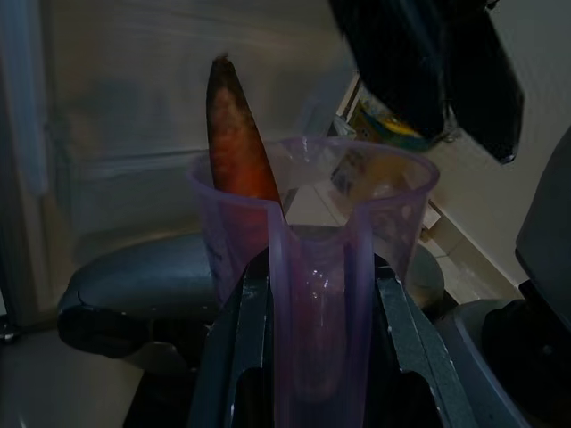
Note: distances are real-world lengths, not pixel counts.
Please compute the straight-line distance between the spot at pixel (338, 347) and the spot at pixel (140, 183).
roughly 42.4 cm
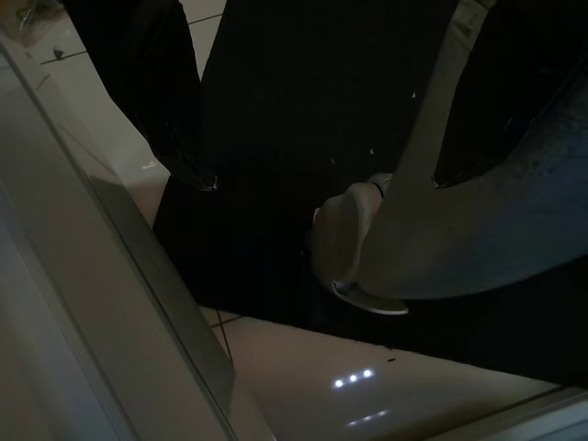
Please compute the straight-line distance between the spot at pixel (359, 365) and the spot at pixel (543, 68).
roughly 62.4 cm
